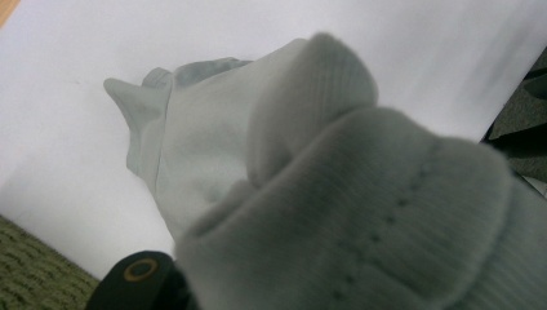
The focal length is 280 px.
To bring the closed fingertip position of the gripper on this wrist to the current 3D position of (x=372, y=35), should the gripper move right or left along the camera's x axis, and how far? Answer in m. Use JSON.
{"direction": "right", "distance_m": 0.097}

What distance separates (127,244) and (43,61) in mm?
213

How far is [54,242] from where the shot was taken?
298 mm

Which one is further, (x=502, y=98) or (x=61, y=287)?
(x=502, y=98)

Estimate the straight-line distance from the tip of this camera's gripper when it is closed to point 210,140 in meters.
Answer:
0.169

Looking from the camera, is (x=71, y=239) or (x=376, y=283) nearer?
(x=376, y=283)

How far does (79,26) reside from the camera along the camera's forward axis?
29.4 cm

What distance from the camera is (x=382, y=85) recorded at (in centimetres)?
30.4

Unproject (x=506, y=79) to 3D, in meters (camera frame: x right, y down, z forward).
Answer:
(0.257, -0.084, 0.307)

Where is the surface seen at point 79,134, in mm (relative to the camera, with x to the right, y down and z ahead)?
(-207, -22, 296)

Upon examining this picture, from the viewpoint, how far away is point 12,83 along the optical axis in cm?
29.3

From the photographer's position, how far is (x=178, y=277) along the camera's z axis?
7.0cm

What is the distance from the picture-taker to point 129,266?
0.228ft

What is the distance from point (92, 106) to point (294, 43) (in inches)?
8.88

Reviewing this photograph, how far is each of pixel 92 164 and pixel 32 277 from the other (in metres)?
0.115

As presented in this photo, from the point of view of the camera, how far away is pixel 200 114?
27.1 cm

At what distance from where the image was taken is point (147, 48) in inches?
11.68

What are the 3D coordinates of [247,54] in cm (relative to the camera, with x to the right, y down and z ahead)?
(-2.9, -10.8, 30.0)

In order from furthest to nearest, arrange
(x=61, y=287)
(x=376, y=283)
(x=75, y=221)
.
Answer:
1. (x=75, y=221)
2. (x=61, y=287)
3. (x=376, y=283)

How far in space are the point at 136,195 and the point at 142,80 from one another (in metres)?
0.123

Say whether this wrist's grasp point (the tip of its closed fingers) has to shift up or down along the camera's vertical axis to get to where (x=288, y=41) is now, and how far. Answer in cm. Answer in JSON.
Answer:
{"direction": "up", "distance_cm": 12.9}

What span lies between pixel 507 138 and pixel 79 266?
0.667 meters

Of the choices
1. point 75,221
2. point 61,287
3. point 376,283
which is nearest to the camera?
point 376,283

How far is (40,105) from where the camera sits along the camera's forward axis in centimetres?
29.4

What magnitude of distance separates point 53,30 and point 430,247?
1.262ft

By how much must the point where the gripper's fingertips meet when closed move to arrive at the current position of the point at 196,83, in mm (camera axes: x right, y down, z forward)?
(-90, -82, 177)
